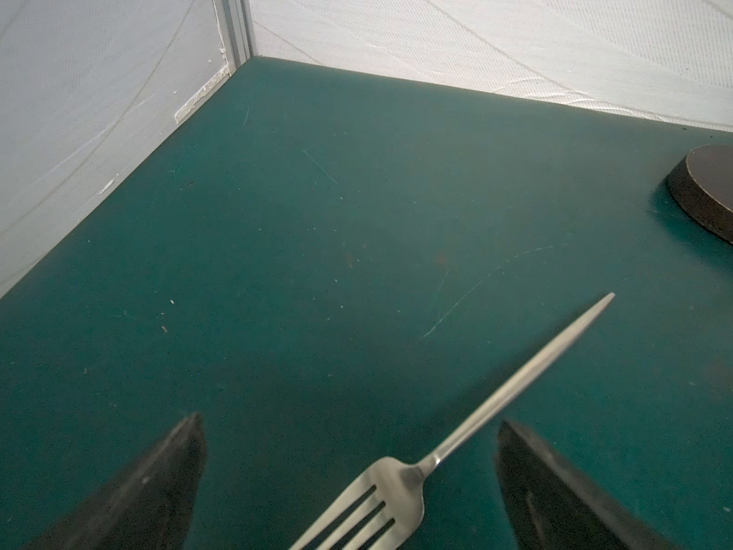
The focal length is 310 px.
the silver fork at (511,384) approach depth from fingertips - 2.2 in
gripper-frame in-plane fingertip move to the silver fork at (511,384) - 3.3 in right / 1.4 in down
